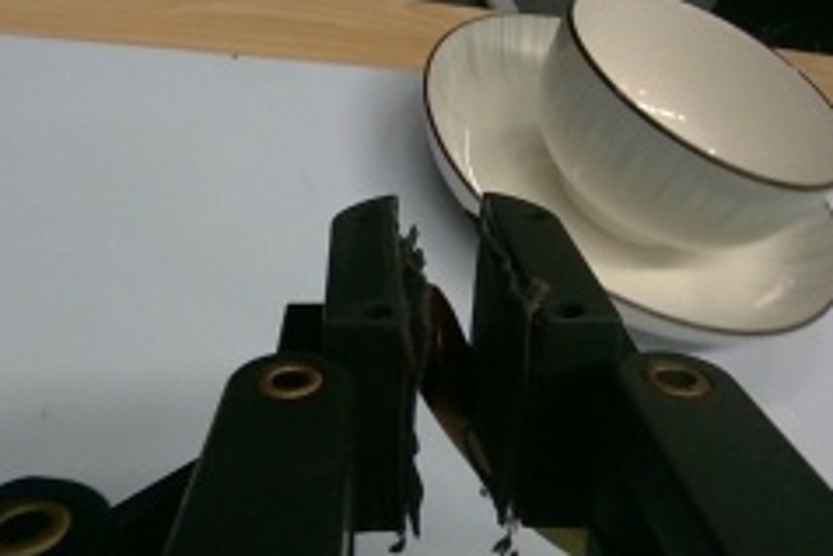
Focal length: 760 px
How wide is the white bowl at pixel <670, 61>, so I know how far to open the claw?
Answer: about 9.9cm
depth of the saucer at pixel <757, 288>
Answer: about 29.2cm
